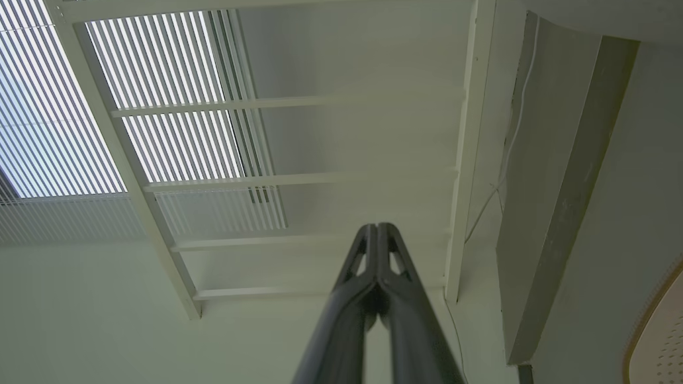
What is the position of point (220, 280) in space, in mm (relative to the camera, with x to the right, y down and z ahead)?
(-400, 295, 1094)

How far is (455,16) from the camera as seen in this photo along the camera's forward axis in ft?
2.812

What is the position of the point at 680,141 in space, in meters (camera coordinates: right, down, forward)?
(0.515, -0.079, 0.440)

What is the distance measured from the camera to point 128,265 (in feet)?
3.809

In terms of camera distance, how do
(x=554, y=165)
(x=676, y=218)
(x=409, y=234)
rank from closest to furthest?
(x=676, y=218), (x=554, y=165), (x=409, y=234)

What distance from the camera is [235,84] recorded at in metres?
0.838

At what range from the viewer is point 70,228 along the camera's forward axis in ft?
4.127

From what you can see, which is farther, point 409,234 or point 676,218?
point 409,234

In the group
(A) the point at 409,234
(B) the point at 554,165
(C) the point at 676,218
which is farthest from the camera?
(A) the point at 409,234

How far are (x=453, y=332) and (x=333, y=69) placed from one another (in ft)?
2.894

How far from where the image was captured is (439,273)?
3.336 ft

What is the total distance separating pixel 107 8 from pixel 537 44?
941 millimetres

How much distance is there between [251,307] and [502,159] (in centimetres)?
94.3

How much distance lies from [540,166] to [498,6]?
37.0cm

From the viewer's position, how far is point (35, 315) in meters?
1.138

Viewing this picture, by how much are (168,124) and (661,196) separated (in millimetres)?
1062

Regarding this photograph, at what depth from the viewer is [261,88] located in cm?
98.3

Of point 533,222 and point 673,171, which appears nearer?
point 673,171

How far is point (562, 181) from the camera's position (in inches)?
25.64

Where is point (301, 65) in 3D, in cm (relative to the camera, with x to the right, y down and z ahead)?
(-11.1, -35.9, 95.0)

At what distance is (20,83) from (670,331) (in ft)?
5.252

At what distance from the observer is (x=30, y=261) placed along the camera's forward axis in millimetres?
1201
